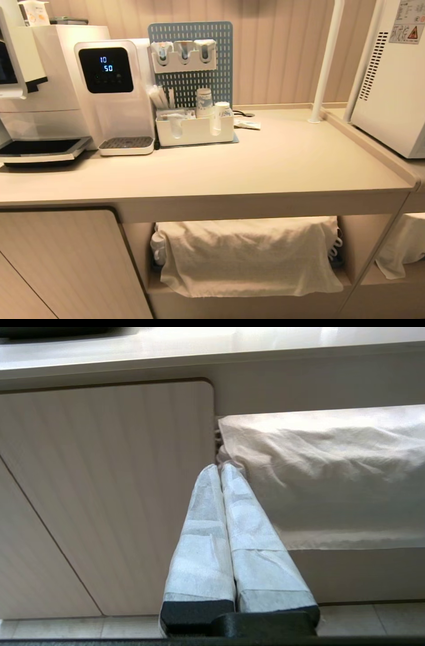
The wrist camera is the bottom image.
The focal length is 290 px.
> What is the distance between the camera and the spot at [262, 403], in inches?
It's 20.0 inches away.
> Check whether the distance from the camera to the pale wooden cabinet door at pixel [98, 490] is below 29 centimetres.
no
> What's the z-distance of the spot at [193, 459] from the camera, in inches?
It's 22.1 inches away.
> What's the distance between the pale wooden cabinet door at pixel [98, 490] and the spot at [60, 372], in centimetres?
Around 25.1 centimetres.
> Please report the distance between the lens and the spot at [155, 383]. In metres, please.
It's 0.457 metres away.
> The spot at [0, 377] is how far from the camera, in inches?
17.1 inches or so.
